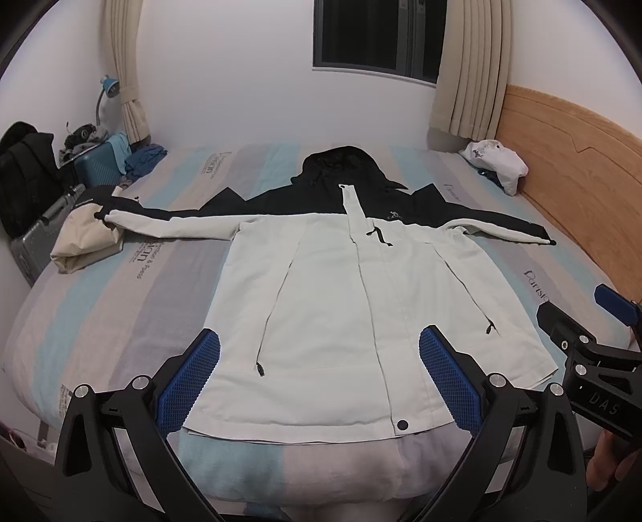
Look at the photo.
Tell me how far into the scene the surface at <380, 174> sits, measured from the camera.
Approx. 880 millimeters.
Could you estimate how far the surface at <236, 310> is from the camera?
Approx. 389 millimeters.
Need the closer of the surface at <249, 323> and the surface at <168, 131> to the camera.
The surface at <249, 323>.
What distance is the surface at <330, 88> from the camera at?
Approx. 996 millimeters.
